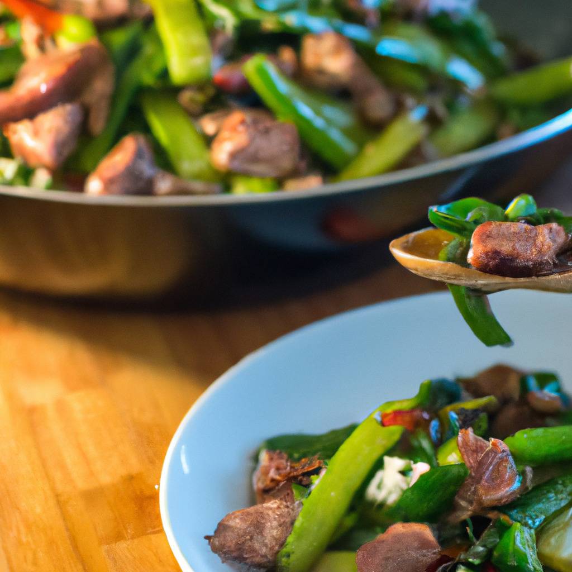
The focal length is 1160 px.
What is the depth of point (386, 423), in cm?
36.9
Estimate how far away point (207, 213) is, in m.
0.398
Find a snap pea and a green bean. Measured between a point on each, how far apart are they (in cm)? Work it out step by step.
Snap pea: pixel (308, 113), depth ≈ 45.8 cm
Green bean: pixel (388, 146), depth ≈ 46.8 cm
Offset across the image ≈ 3.5 cm
Depth offset = 46.8 − 45.8 = 1.0 cm
Distance = √(offset across the image² + depth offset²) = √(3.5² + 1.0²) = 3.6 cm
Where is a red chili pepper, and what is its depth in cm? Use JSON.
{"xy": [406, 419], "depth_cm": 37.0}
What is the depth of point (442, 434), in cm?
37.1
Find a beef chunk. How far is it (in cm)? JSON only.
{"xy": [344, 75], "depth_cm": 47.4}
